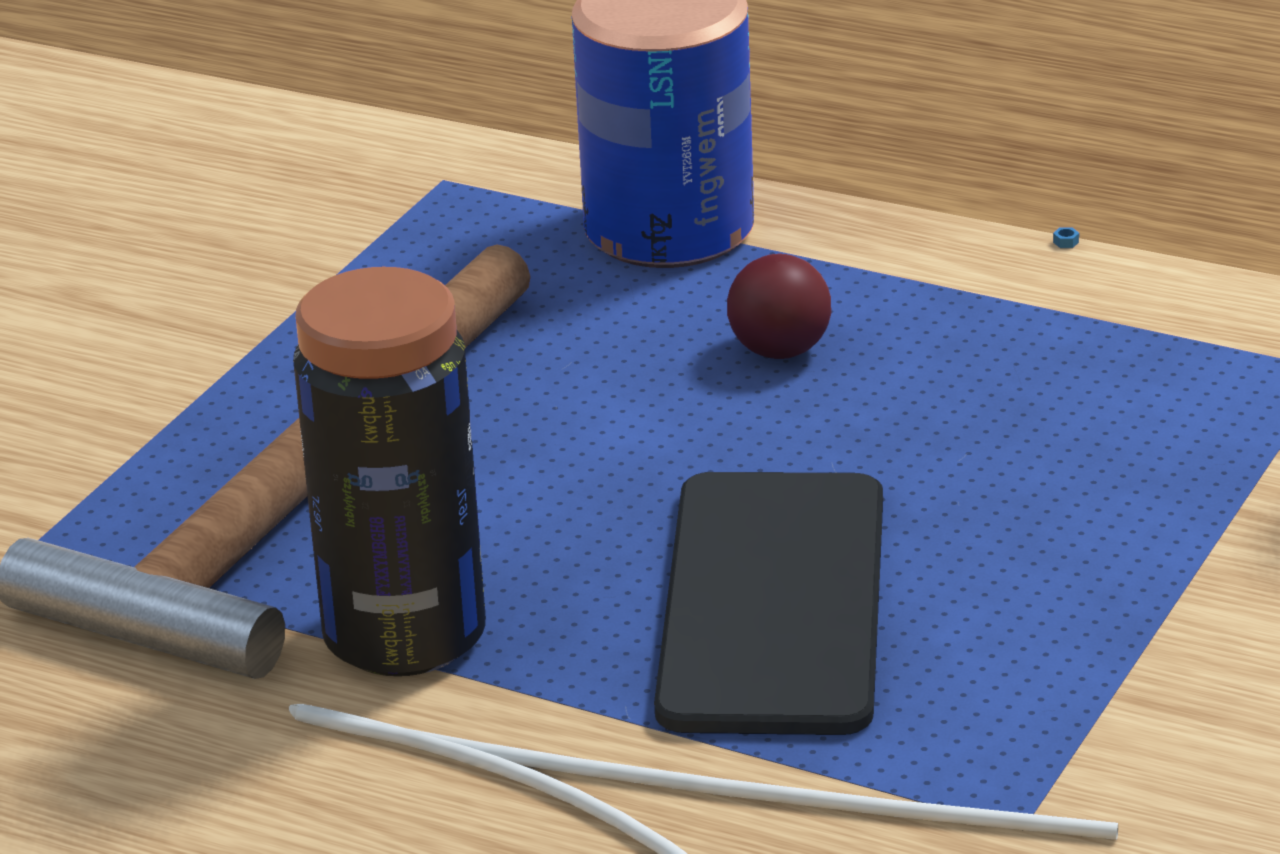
(1) How long is the jar @ column 389, row 470 in actual size (cm)?
Solution: 15
(2) Would you say the ball @ column 779, row 306 is wider than 2.7cm? True or false?
Solution: True.
(3) What would you say the width of the jar @ column 389, row 470 is (cm)?
Solution: 6
(4) Let me know the depth of the hammer @ column 216, row 537. I need it in cm.
Solution: 143
(5) At what distance from the camera does the jar @ column 389, row 470 appear (cm)?
Solution: 133
